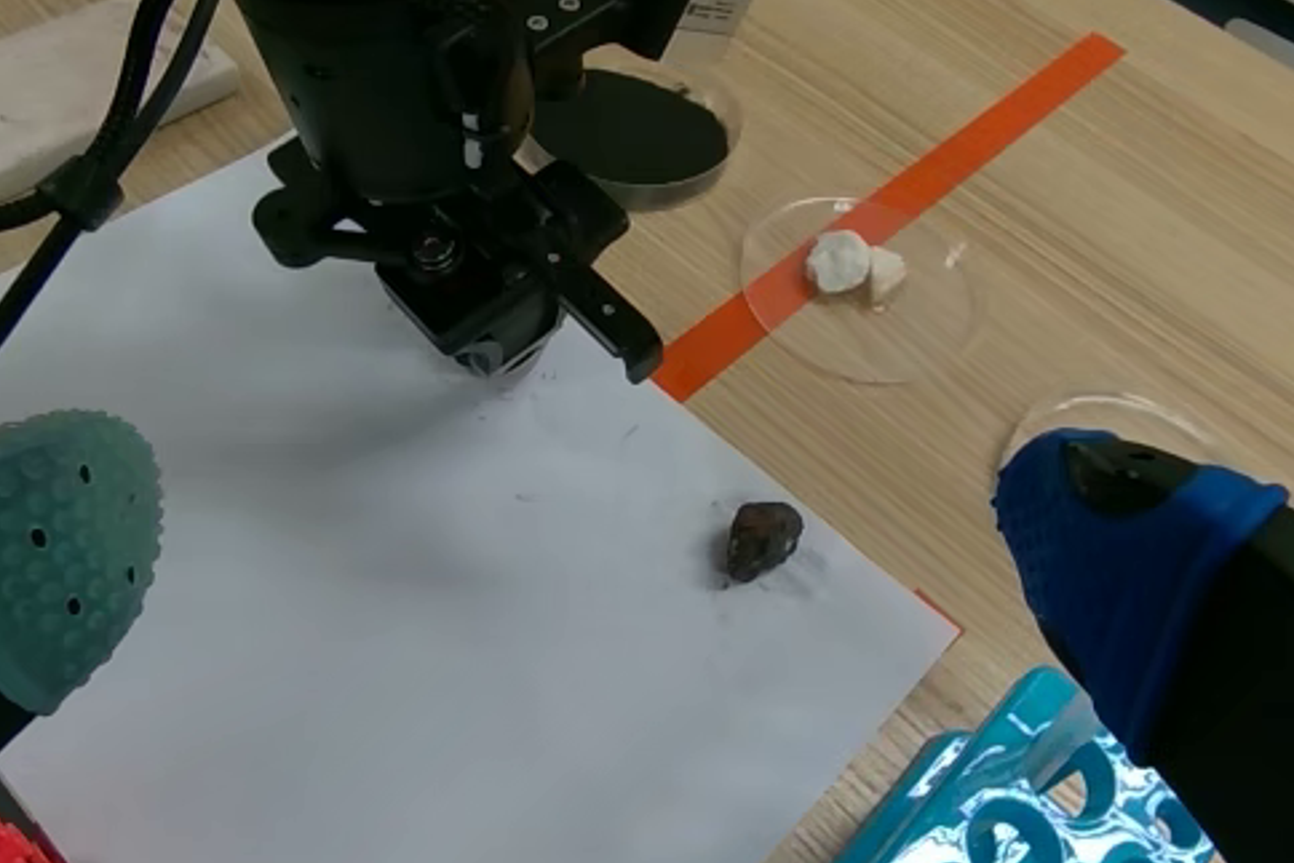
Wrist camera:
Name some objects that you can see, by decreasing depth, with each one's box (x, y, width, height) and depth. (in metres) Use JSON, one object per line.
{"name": "clear petri dish", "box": [521, 53, 222, 161], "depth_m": 0.417}
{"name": "clear petri dish", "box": [741, 198, 240, 187], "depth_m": 0.386}
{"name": "white rock", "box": [869, 248, 37, 62], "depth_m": 0.380}
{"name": "white rock", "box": [805, 230, 67, 64], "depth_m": 0.377}
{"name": "clear petri dish", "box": [997, 393, 227, 83], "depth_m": 0.374}
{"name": "dark brown rock", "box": [725, 502, 80, 80], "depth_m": 0.303}

